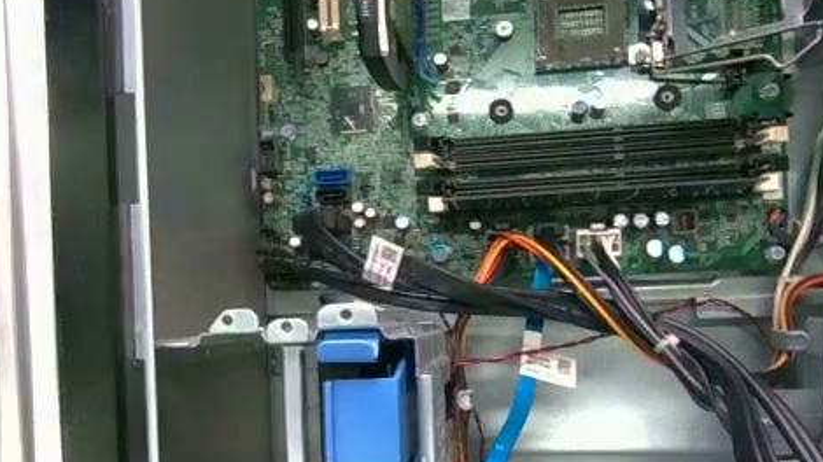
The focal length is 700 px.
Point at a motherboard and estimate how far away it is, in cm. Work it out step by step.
Pixel: (491, 62)
Opposite edges: (260, 84), (788, 84)
Span in the image = 788 − 260 = 528 px
Actual span ≈ 24.7 cm
Depth = focal length × actual span ÷ span in the image = 700 × 24.7 ÷ 528 = 32.7 cm
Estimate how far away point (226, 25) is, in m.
0.31
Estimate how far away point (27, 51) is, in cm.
39.7
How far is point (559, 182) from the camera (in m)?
0.32
